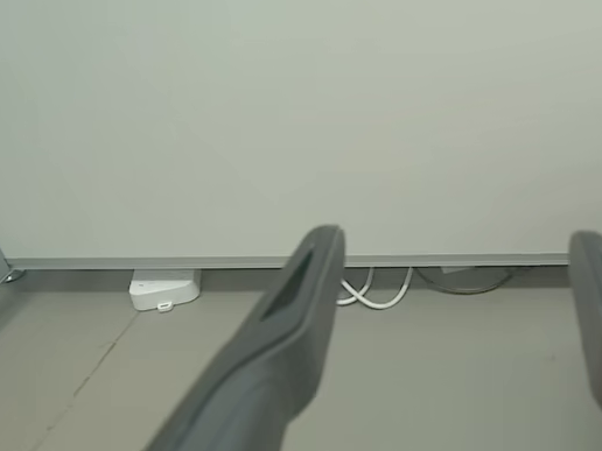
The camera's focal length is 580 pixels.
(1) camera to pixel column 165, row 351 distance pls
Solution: 84 centimeters
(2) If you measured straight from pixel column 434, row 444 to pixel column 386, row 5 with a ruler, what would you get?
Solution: 49 centimeters
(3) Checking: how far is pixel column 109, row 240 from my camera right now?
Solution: 89 centimeters
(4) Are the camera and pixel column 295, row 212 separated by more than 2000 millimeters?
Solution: no
